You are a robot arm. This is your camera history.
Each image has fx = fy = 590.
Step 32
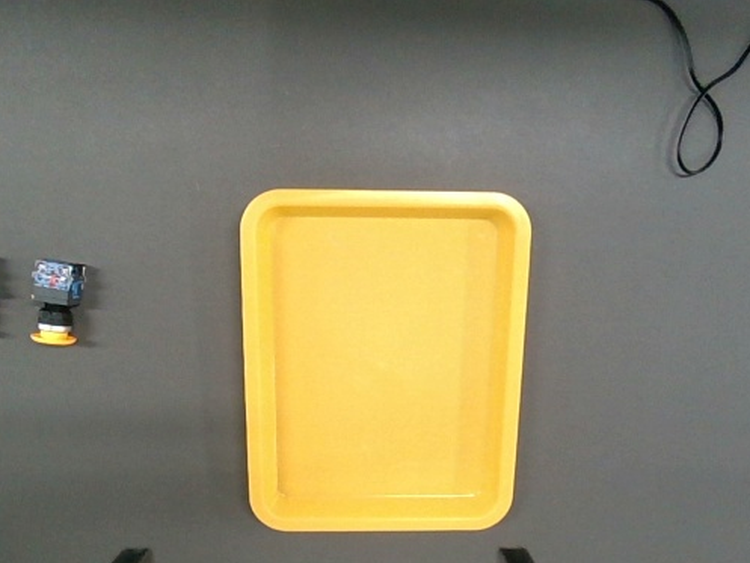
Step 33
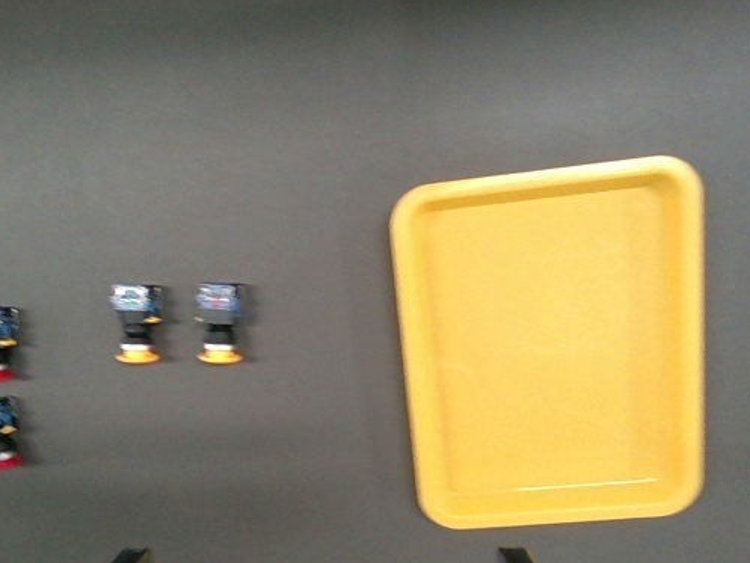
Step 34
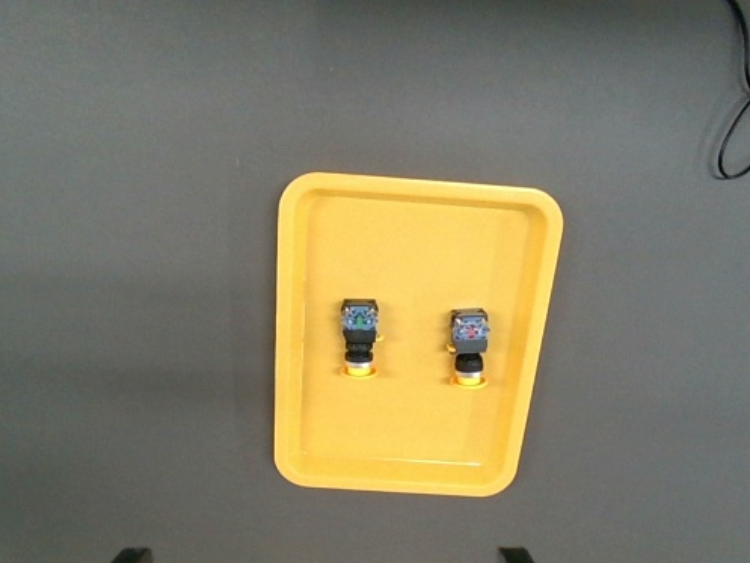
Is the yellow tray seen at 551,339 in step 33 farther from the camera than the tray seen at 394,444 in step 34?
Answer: no
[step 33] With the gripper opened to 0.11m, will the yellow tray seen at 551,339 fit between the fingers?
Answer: no
